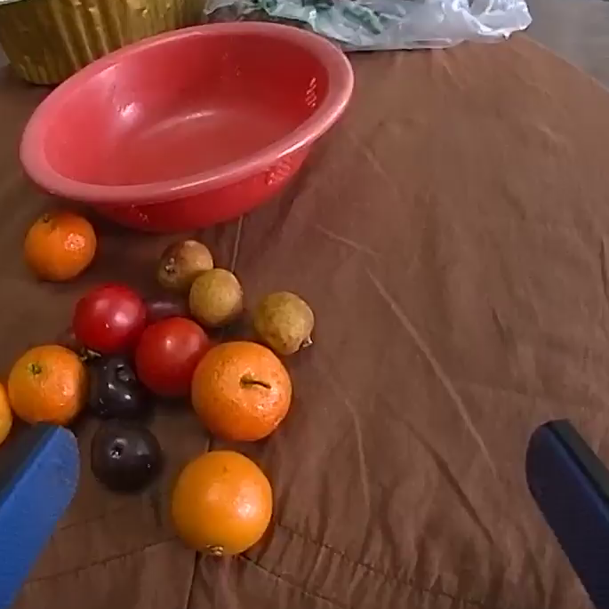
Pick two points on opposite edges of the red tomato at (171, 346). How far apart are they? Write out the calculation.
Physical size ≈ 3.3 cm
Endpoints: (152, 391), (185, 317)
Size in the image = sqrt((185 - 152)^2 + (391 - 317)^2) = 81 px
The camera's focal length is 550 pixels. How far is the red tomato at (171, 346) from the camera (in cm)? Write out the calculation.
Distance = focal length * physical size / size in the image = 550 * 3.3 / 81 = 22.4 cm
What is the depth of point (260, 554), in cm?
17.8
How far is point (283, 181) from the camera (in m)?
0.288
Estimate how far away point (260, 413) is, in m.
0.195
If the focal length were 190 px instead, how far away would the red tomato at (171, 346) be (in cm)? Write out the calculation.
Distance = focal length * physical size / size in the image = 190 * 3.3 / 81 = 7.7 cm
